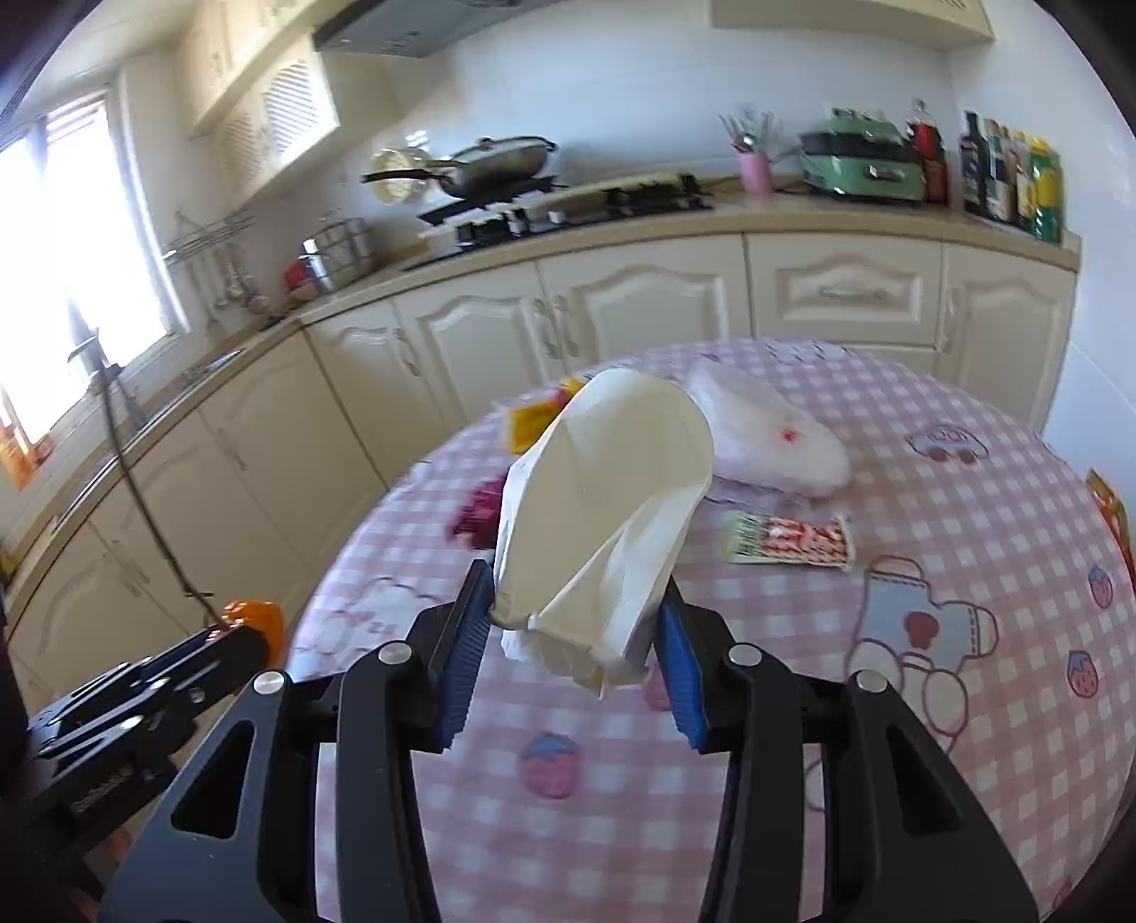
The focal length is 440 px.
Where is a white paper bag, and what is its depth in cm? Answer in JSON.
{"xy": [597, 504], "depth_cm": 11.8}
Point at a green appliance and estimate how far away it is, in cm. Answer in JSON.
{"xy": [853, 155], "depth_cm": 55.0}
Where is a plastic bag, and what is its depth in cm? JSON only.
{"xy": [767, 444], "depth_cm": 21.8}
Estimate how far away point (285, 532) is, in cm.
109.0
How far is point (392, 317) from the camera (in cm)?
99.9
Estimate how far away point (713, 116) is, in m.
0.885
